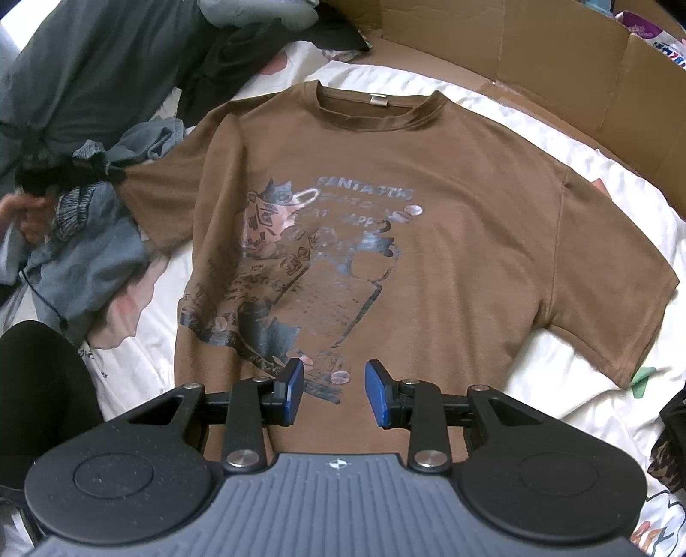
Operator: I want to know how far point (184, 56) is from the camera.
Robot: Seen from the camera, point (184, 56) lies at a depth of 47.6cm.
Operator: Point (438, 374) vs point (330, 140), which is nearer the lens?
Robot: Between point (330, 140) and point (438, 374), the nearer to the camera turns out to be point (438, 374).
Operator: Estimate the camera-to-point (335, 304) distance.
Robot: In this image, the depth of point (335, 304) is roughly 31.2cm.
